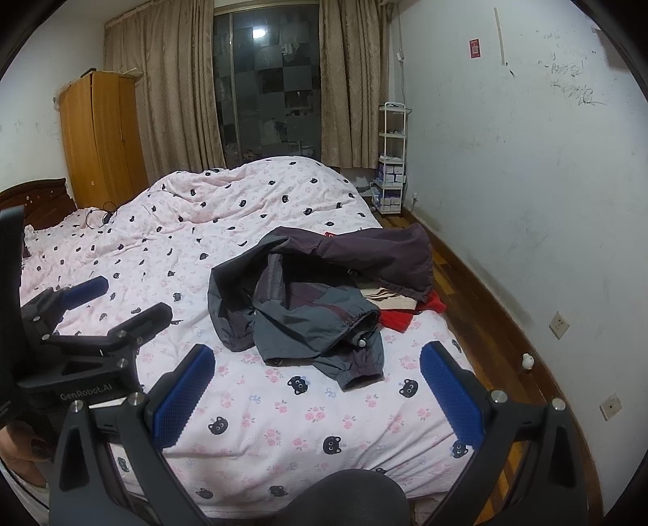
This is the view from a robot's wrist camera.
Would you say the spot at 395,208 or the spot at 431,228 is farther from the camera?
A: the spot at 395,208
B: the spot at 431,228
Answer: A
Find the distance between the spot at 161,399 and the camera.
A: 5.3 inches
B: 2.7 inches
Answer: B
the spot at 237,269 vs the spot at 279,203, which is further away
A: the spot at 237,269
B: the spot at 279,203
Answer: B
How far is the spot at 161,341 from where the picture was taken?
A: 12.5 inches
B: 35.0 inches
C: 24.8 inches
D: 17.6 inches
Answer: D
